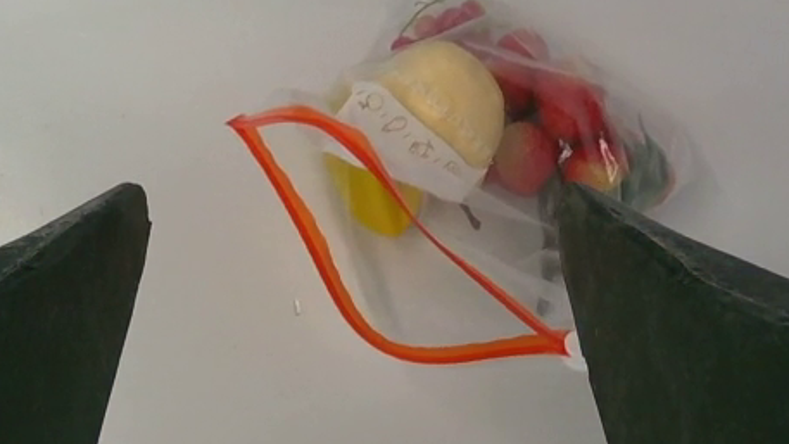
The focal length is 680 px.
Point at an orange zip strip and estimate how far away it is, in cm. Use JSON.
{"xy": [544, 342], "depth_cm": 29.7}
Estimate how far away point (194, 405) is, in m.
0.370
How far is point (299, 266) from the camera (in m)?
0.412
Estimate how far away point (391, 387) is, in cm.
38.4
